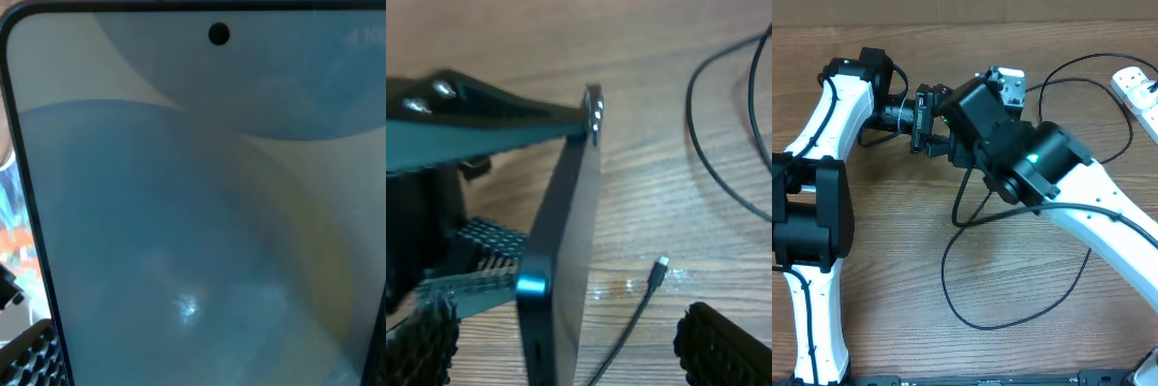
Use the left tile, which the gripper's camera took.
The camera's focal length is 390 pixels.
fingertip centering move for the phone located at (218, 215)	right 4 mm, up 38 mm
